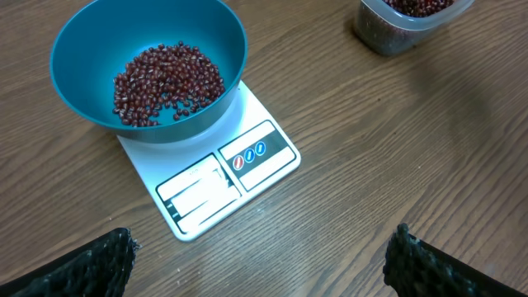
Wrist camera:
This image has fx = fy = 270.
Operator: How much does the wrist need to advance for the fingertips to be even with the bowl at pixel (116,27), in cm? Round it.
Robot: 23 centimetres ahead.
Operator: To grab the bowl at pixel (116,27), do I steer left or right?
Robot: Left for the bowl at pixel (116,27).
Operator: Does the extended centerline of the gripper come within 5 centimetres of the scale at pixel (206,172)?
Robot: no
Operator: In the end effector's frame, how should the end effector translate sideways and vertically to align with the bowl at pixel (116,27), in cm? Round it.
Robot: In the gripper's own frame, pointing the fingers straight at the bowl at pixel (116,27) calls for a shift of 15 centimetres to the left and 6 centimetres up.
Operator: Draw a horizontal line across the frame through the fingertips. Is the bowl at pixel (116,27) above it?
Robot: Yes.
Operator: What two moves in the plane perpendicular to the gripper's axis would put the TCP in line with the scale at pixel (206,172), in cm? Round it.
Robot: It's 6 centimetres to the left and 7 centimetres down in the gripper's frame.
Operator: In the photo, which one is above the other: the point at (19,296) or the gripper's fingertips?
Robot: The gripper's fingertips appear above the point at (19,296) in the photo.
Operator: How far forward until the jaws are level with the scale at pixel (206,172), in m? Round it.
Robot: 0.16 metres.
